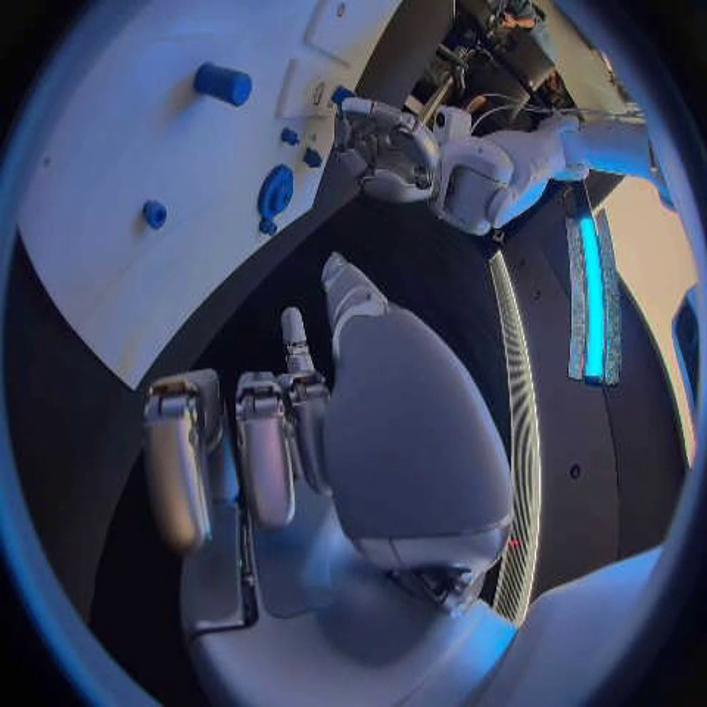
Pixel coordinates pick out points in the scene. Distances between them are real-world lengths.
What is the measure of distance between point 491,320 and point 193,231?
1.953 meters

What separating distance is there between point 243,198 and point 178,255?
89mm

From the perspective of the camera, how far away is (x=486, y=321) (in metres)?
1.428

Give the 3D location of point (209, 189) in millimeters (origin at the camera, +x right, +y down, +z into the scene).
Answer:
(-121, -116, 127)

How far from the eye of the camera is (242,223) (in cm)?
20.3

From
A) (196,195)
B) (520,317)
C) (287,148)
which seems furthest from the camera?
(520,317)

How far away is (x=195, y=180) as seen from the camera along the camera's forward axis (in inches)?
4.20

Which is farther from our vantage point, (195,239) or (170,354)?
(170,354)

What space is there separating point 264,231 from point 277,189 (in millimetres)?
56

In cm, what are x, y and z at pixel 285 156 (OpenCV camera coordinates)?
(-7.8, -19.7, 19.6)

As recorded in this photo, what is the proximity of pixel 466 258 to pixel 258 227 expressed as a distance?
2029mm

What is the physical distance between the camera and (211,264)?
0.190 metres

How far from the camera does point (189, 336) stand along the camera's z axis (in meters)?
0.224

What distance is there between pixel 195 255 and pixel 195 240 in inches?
0.58

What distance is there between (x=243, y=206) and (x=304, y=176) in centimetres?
13.3

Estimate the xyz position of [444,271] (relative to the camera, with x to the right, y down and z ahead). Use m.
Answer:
(0.720, -0.491, 1.343)

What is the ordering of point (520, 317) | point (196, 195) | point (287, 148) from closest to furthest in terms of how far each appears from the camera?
point (196, 195) < point (287, 148) < point (520, 317)

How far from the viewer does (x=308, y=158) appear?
23.3 cm

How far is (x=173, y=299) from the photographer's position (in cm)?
15.4

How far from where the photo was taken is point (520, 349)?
1.285 m

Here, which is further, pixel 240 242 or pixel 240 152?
pixel 240 242

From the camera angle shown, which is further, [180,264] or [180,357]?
[180,357]

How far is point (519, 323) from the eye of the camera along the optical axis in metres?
1.404
